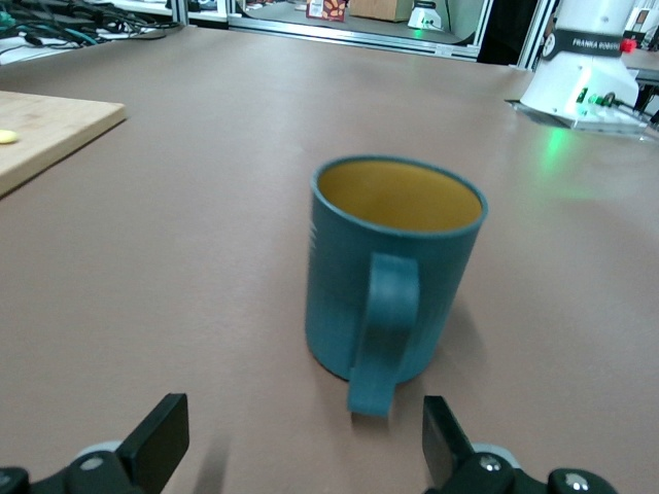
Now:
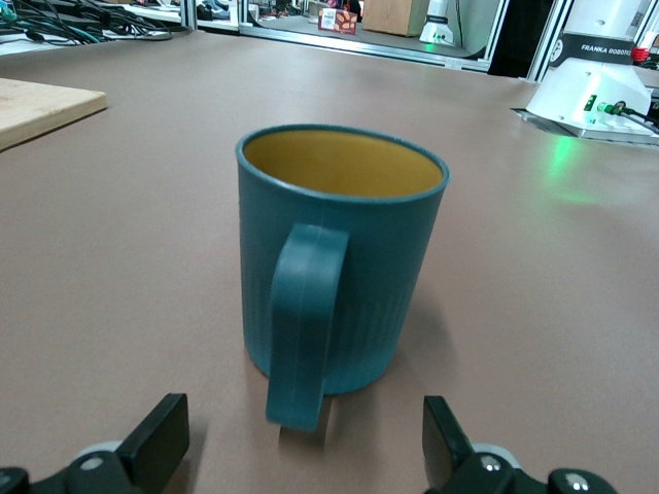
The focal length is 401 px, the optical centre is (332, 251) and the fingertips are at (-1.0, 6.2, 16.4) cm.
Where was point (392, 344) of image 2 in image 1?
[436, 341]
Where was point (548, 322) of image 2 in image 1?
[557, 313]
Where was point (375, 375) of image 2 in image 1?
[422, 367]
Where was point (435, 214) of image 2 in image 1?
[475, 238]
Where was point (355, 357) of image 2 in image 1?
[409, 354]
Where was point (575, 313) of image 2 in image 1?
[580, 304]
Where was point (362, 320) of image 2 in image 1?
[420, 325]
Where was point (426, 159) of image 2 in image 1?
[465, 187]
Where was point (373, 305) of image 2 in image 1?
[428, 312]
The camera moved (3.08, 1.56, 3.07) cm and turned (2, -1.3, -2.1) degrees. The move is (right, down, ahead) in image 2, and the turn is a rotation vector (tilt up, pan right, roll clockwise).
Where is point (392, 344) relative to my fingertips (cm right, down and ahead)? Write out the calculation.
In image 1: (436, 341)
Lens distortion: small
Corrected for the turn = (436, 341) rotated by (-2, 1.3, 2.1) degrees = (443, 360)
Shift in x = 443 - 392 = 51 px
Pixels from centre = 443 - 332 = 111 px
Depth = (focal length × move right - pixels from centre × move ahead) / shift = (401 × 3.08 - 111 × 3.07) / 51 = (1235.08 - 340.77) / 51 = 894.31 / 51 = 17.5 cm
Right of the camera = (x - centre x) × depth / focal length = (392 - 332) × 17.5 / 401 = 2.6 cm
Down from the camera = (y - centre y) × depth / focal length = (344 - 251) × 17.5 / 401 = 4.1 cm
Offset = (right, down, depth) - fingertips = (2.6, 4.1, 17.5) - (-1.0, 6.2, 16.4) = (3.6, -2.1, 1.1) cm
If I closed now, would that point be between the fingertips? no
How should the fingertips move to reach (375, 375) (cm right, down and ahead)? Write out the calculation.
In image 1: (422, 367)
Lens distortion: small
Corrected for the turn = (422, 367) rotated by (-2, 1.3, 2.1) degrees = (428, 386)
Shift in x = 428 - 375 = 53 px
Pixels from centre = 428 - 332 = 96 px
Depth = (focal length × move right - pixels from centre × move ahead) / shift = (401 × 3.08 - 96 × 3.07) / 53 = (1235.08 - 294.72) / 53 = 940.36 / 53 = 17.7 cm
Right of the camera = (x - centre x) × depth / focal length = (375 - 332) × 17.7 / 401 = 1.9 cm
Down from the camera = (y - centre y) × depth / focal length = (375 - 251) × 17.7 / 401 = 5.5 cm
Offset = (right, down, depth) - fingertips = (1.9, 5.5, 17.7) - (-1.0, 6.2, 16.4) = (2.9, -0.7, 1.3) cm
If I closed now, would that point be between the fingertips? maybe
